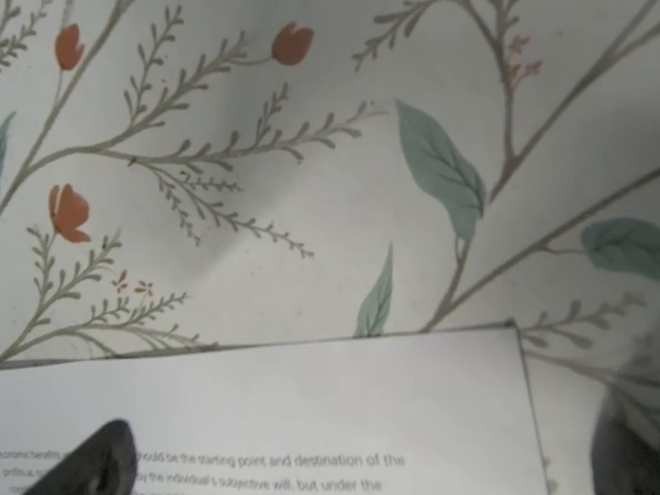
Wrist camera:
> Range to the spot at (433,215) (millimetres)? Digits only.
94
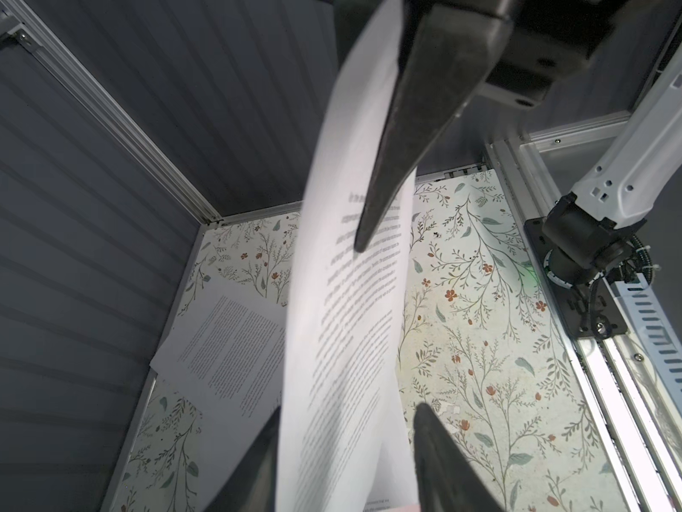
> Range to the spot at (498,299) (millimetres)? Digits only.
450
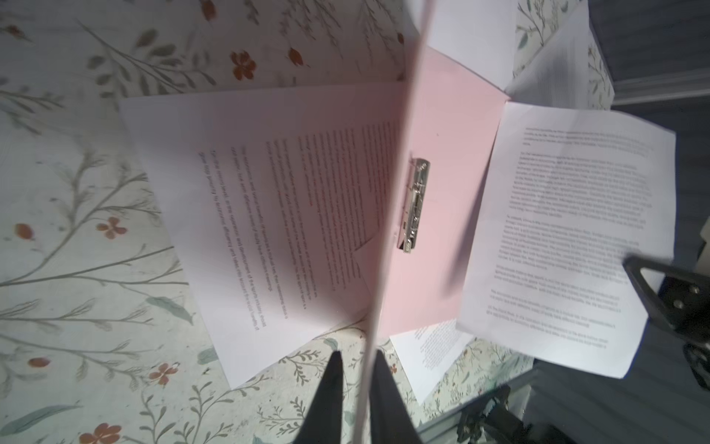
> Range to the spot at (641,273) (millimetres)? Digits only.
289
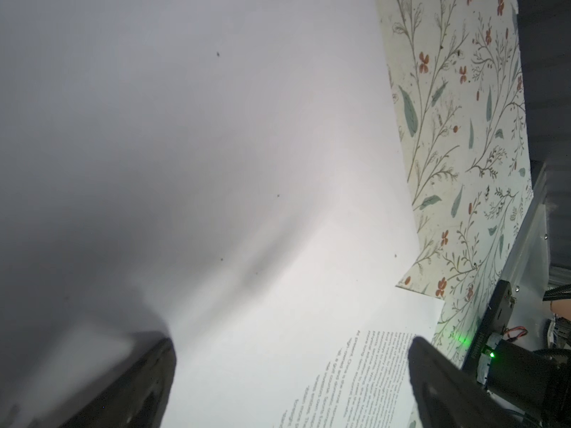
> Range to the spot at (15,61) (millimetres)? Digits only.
66
